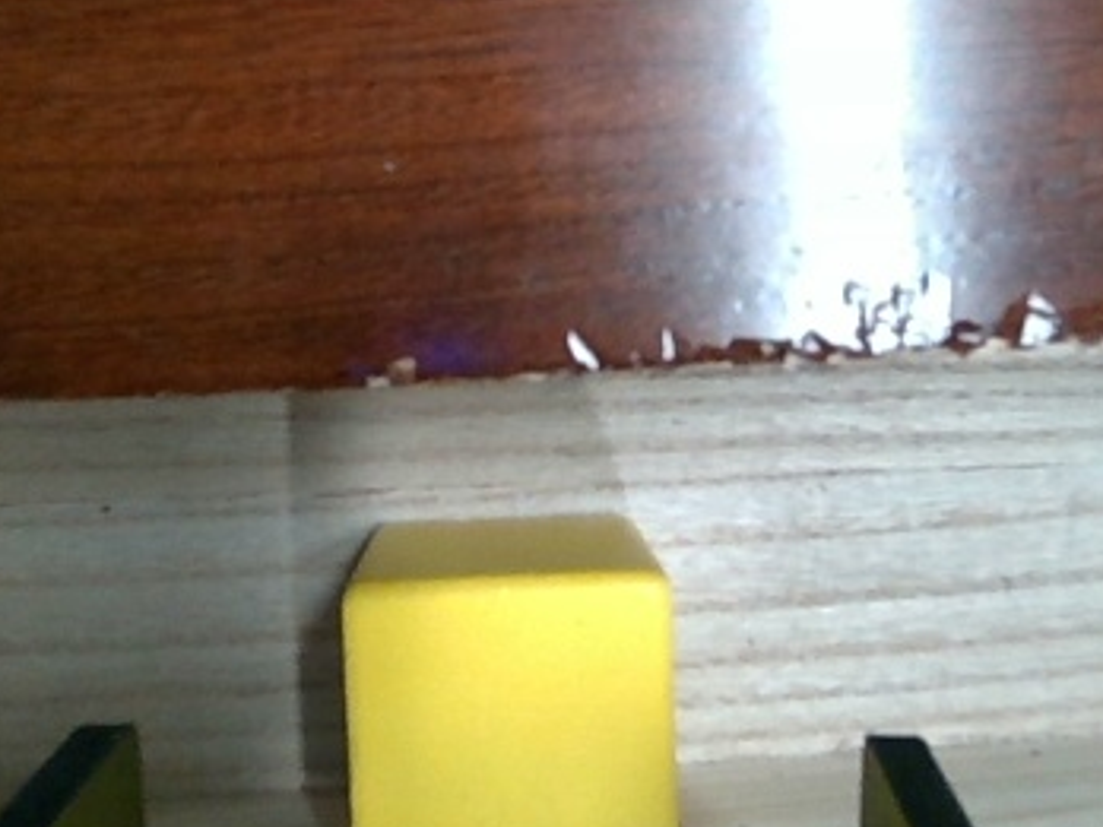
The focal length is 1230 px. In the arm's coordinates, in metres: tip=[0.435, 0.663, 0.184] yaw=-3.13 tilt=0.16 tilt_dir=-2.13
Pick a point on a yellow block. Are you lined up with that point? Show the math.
Yellow block: pixel (511, 711)
Where the gripper would land: (509, 719)
Gap right in the image ~ 0.000 m
Gap up in the image ~ 0.001 m
Image right, in the arm's axes = (cos(yaw), sin(yaw)) = (cos(-3.13), sin(-3.13)) = (-1.000, -0.012)
Image up, in the arm's axes = (-sin(yaw), cos(yaw)) = (0.012, -1.000)
Move = gap right * image right + gap up * image up = 0.000 * (-1.000, -0.012) + 0.001 * (0.012, -1.000) = (0.000, -0.001) m
New position = tip + move = (0.435, 0.663) + (0.000, -0.001) = (0.435, 0.662) m
Distance to move = sqrt(0.000**2 + (-0.001)**2) = 0.001 m
Lined up (within 0.02 m)? 0.001 < 0.02, so yes
